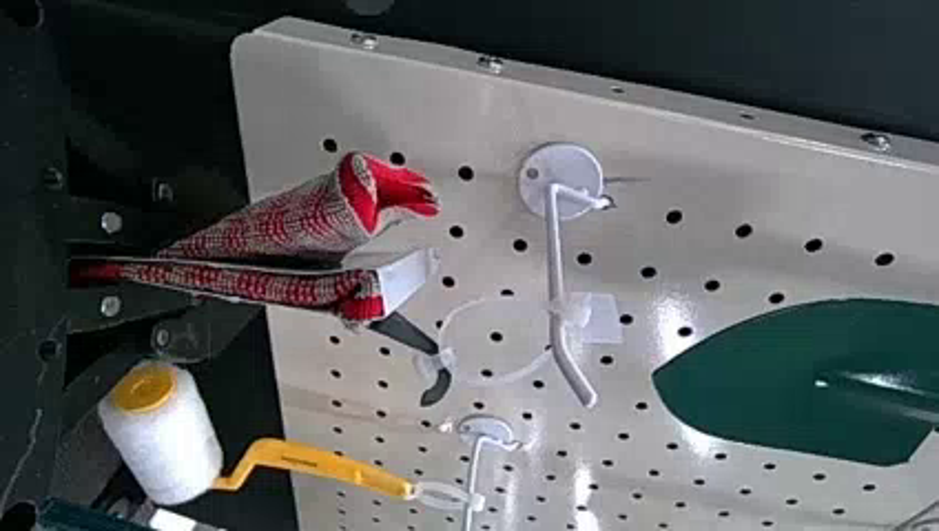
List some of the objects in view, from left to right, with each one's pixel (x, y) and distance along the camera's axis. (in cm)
white metal hook: [477, 430], 29.4 cm
white metal hook: [559, 182], 19.2 cm
white pegboard: [725, 213], 19.4 cm
dark green pointed tool: [853, 379], 13.0 cm

